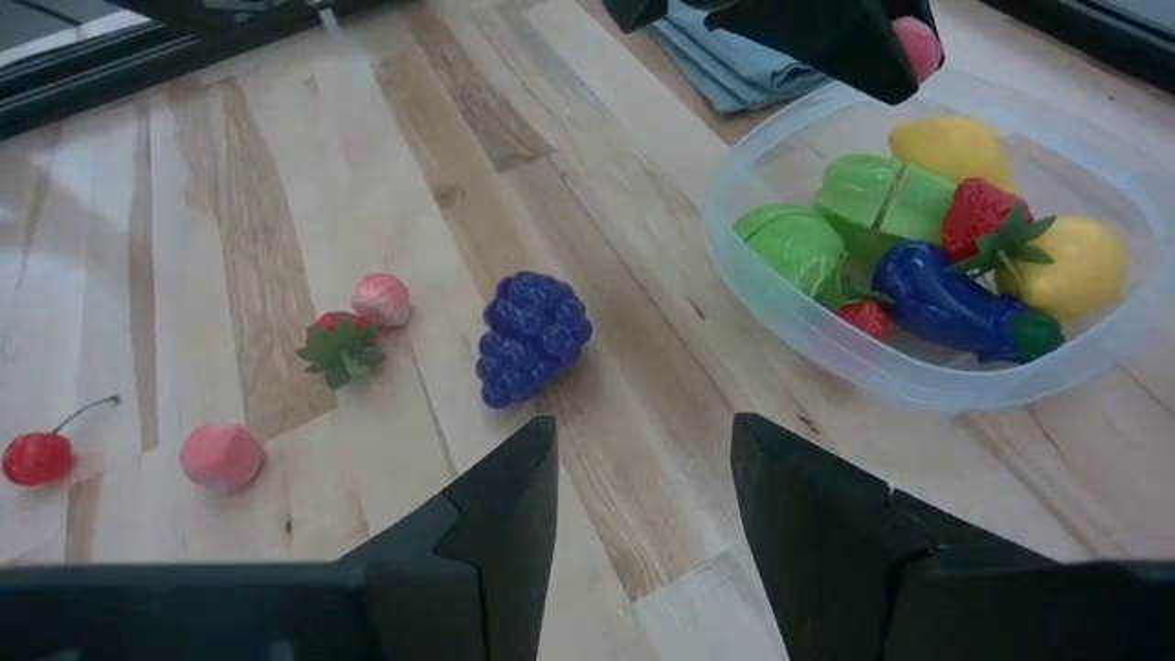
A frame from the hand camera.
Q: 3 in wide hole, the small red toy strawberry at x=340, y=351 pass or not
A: Yep
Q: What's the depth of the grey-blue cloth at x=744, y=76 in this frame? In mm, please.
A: It's 381 mm away.
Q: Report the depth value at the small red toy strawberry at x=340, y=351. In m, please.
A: The small red toy strawberry at x=340, y=351 sits about 0.287 m away.
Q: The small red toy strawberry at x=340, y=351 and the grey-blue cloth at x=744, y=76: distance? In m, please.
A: They're about 0.296 m apart.
